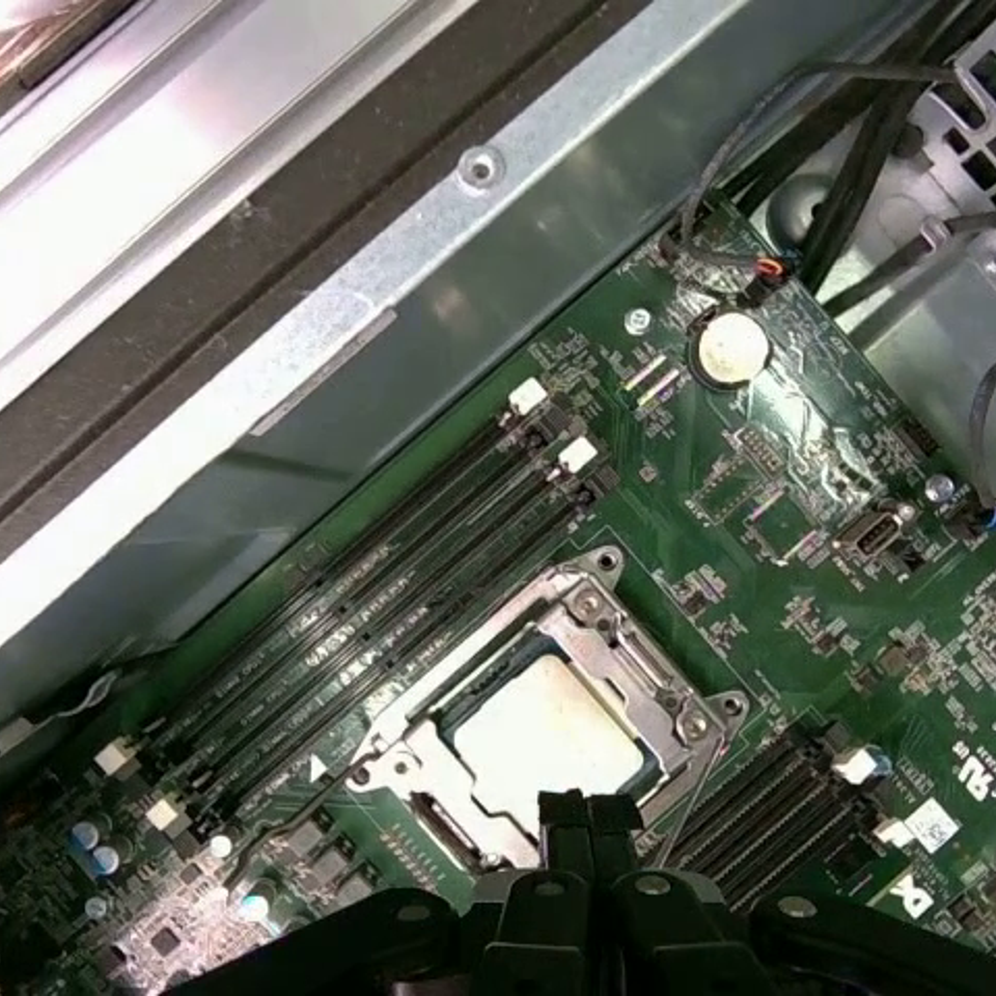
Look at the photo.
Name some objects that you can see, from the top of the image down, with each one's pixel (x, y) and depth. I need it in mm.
black cable: [737, 140]; 199 mm
black cable: [758, 179]; 253 mm

